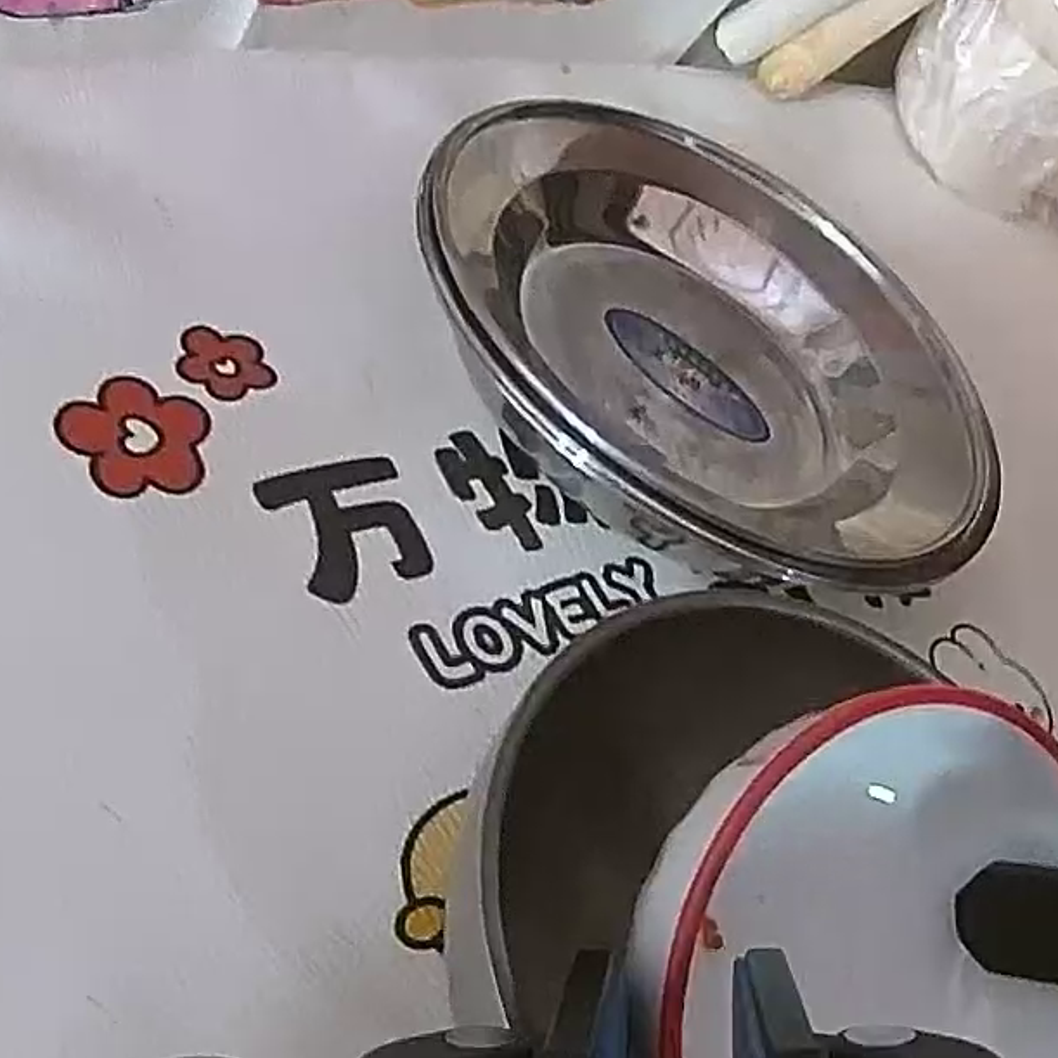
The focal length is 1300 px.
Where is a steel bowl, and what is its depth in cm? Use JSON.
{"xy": [672, 326], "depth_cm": 33.9}
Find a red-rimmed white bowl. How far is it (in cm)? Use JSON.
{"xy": [837, 842], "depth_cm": 18.4}
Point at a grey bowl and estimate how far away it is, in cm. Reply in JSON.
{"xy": [615, 740], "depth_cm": 19.3}
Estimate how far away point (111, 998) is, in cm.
18.0
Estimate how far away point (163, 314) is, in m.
0.26
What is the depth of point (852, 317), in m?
0.36
